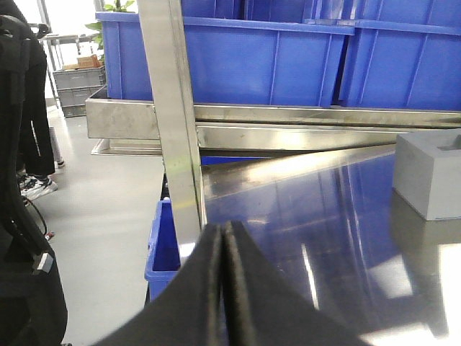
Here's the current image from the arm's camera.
Lining my fingers up with the gray block at (428,156) takes a sideways move of 0.236 m right.
The forward offset of the gray block at (428,156) from the gripper's fingertips along the gripper's axis is 0.273 m.
